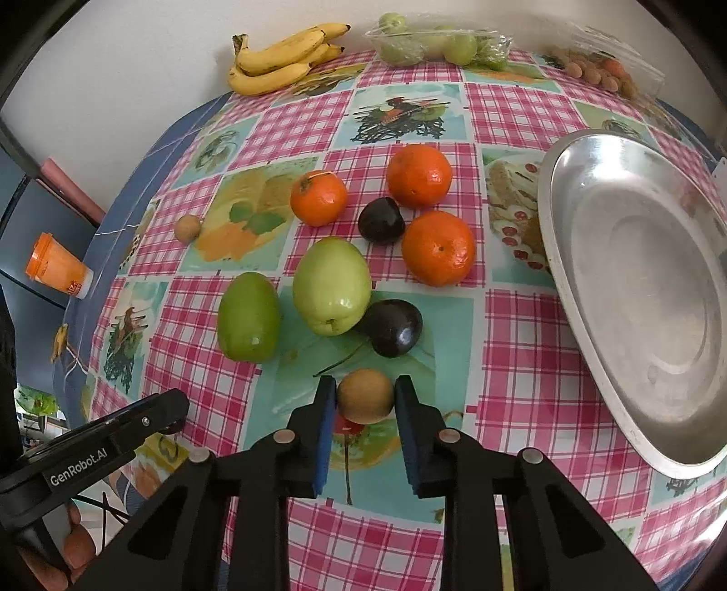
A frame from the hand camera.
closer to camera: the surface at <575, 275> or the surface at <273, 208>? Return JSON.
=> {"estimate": "surface at <575, 275>"}
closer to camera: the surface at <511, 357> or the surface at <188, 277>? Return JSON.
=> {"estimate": "surface at <511, 357>"}
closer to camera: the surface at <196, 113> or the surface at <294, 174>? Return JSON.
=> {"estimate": "surface at <294, 174>"}
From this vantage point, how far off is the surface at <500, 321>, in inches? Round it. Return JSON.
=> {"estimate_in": 5}
